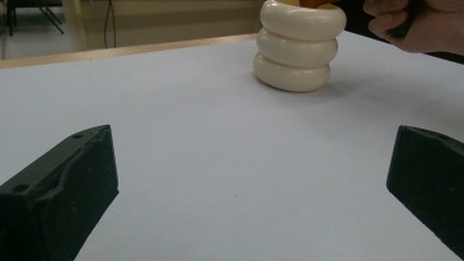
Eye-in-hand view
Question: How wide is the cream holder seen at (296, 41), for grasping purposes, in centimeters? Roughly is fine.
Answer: 10cm

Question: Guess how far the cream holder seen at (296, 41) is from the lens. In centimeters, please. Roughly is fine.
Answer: Approximately 32cm.

